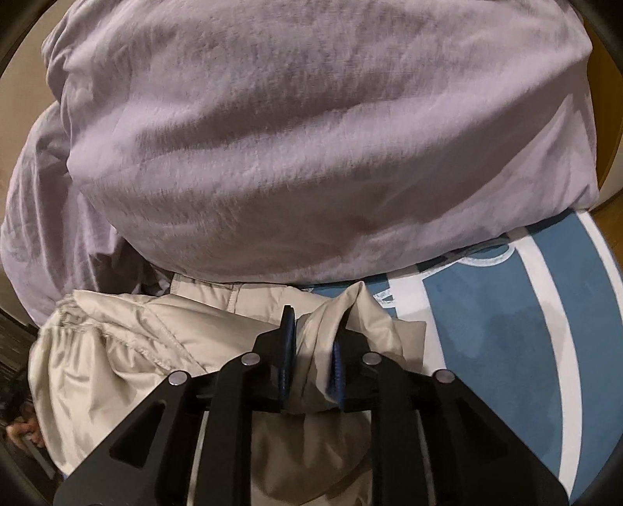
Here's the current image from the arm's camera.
3D distance between the spot at <341, 273> and the spot at <145, 314> - 16 centimetres
the spot at <224, 332> camera range - 14 centimetres
camera range to the spot at <341, 273> - 19 centimetres
the spot at <145, 314> distance to camera - 15 centimetres
